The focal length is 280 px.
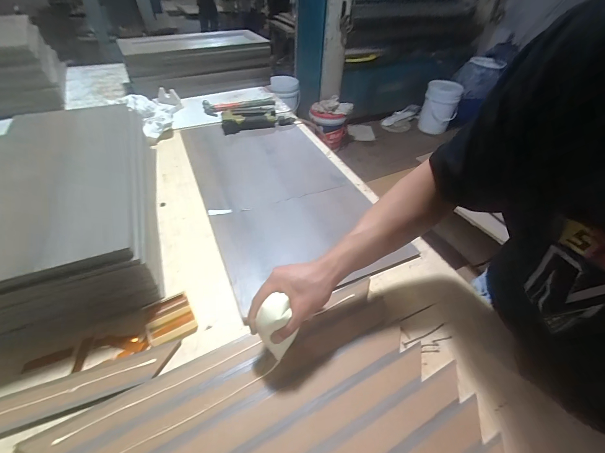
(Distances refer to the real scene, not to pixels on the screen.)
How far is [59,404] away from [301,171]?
25.72 inches

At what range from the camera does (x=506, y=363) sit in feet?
1.48

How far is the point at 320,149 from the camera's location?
0.89 metres

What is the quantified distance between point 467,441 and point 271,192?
57.6 cm

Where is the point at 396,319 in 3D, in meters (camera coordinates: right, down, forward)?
(0.158, 0.157, 0.474)

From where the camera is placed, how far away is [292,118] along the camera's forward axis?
1.01m

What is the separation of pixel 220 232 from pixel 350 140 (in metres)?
2.36

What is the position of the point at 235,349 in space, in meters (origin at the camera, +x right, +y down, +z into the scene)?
(-0.101, 0.184, 0.422)

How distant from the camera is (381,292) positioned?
0.51 meters

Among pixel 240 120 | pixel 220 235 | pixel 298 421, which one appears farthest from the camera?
pixel 240 120

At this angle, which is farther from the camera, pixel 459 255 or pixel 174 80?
pixel 459 255

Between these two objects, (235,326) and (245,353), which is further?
(235,326)

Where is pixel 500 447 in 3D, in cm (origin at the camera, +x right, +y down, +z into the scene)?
(25.0, 27.9, 35.6)

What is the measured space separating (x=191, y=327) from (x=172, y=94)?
1001 millimetres

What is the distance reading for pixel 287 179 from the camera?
0.75 meters

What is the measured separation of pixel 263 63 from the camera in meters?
1.27

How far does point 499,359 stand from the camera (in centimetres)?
45.5

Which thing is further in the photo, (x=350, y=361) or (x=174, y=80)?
(x=174, y=80)

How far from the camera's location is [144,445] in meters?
0.34

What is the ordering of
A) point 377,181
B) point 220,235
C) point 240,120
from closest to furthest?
point 220,235 < point 240,120 < point 377,181

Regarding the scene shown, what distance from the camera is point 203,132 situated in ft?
3.17

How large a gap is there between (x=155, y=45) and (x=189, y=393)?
1.39m

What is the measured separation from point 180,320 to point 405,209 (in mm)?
391
